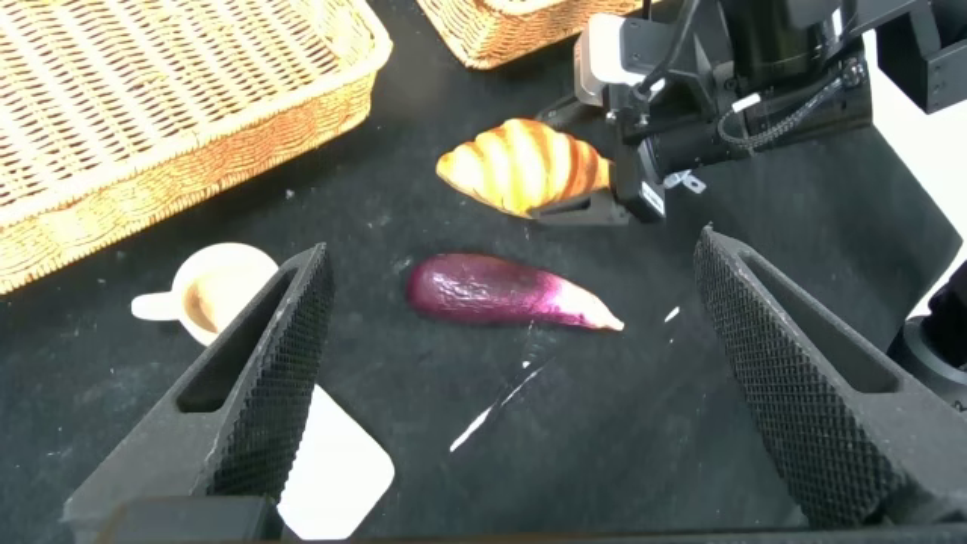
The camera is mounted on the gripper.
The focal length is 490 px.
Q1. If a tool must reach the eggplant from the side facing the cup, is that left or right, from the camera's view?
A1. Left

Q2. In the image, which direction should the eggplant be nudged to increase its distance from the cup, left or right?
A2. Right

